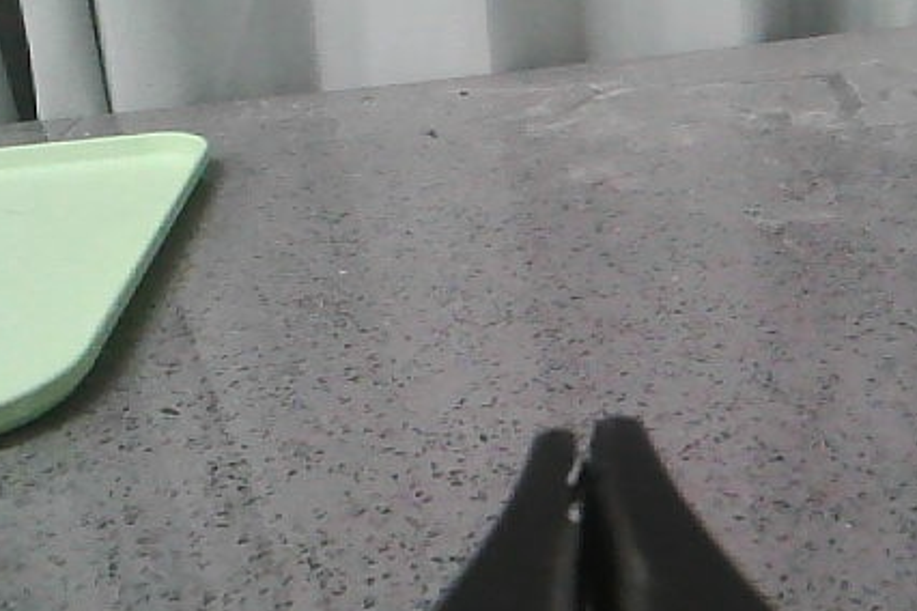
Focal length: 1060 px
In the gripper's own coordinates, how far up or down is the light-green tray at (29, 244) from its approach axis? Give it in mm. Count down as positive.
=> 96
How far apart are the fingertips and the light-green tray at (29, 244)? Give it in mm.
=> 400
